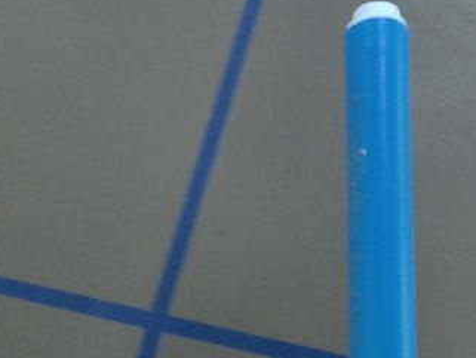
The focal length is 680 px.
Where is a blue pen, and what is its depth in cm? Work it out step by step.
Position in the image: (383, 348)
Edge pixels: (349, 275), (415, 274)
Apparent size = √((415 - 349)² + (275 - 274)²) = 66 px
Physical size ≈ 1.5 cm
Distance = focal length × physical size / apparent size = 680 × 1.5 / 66 = 15.5 cm
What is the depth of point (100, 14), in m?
0.424
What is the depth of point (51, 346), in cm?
39.0
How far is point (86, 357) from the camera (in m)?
0.388
